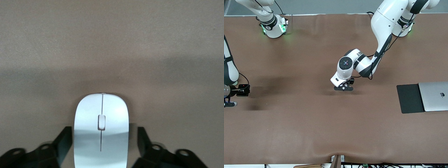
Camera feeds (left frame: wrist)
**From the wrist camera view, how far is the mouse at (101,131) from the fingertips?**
1.4 inches

